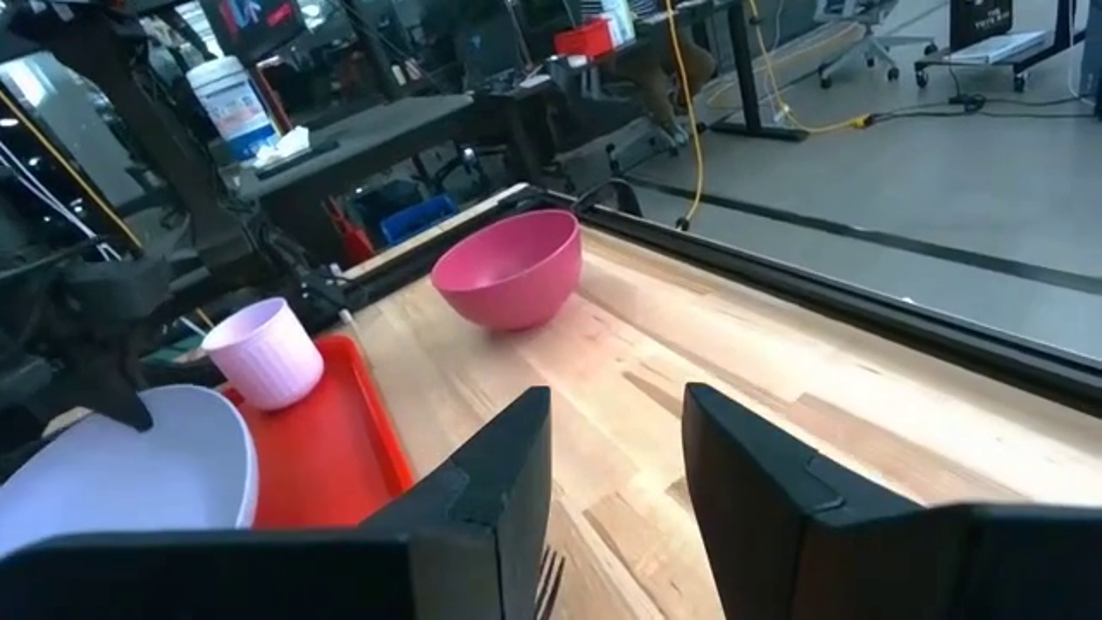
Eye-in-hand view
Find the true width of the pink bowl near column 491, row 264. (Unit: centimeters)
13cm
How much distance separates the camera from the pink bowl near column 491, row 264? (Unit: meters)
0.60m
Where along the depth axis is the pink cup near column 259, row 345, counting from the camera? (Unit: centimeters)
53cm
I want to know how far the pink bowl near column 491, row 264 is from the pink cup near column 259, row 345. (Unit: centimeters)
24cm
